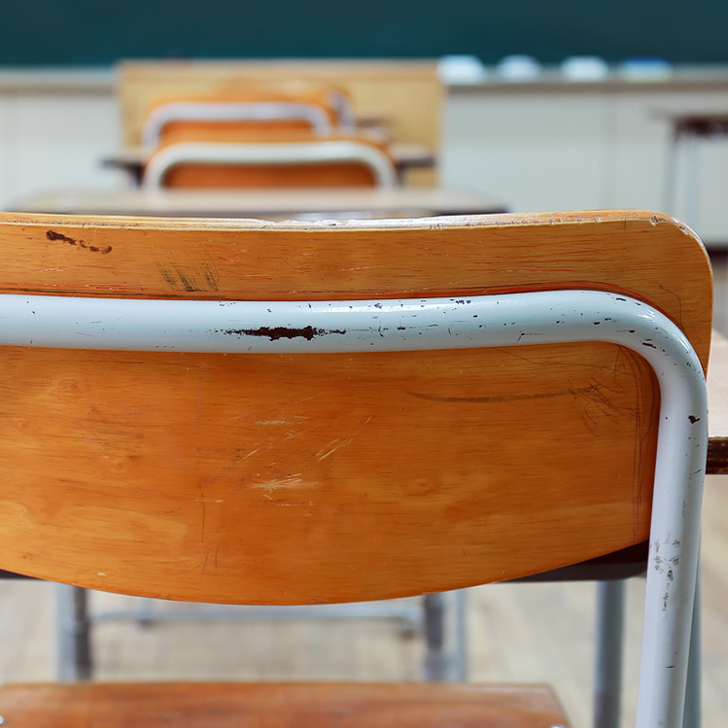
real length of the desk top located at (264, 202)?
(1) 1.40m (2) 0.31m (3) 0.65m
3
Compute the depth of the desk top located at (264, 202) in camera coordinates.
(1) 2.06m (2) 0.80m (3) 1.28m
1
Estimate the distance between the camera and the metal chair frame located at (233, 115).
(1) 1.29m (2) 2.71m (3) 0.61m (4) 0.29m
2
